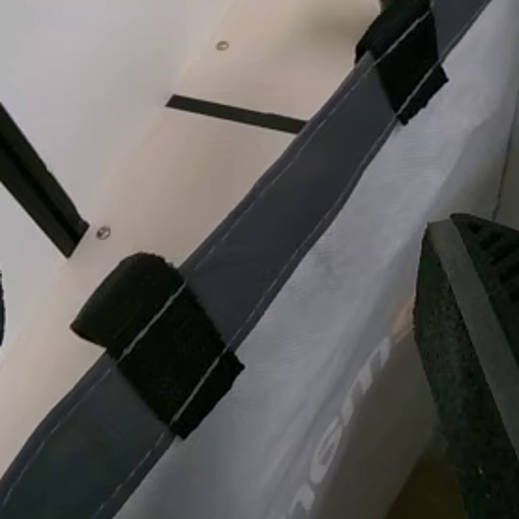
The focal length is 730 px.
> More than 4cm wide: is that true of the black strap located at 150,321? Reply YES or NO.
NO
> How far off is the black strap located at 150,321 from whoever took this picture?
I'd estimate 17.9cm.
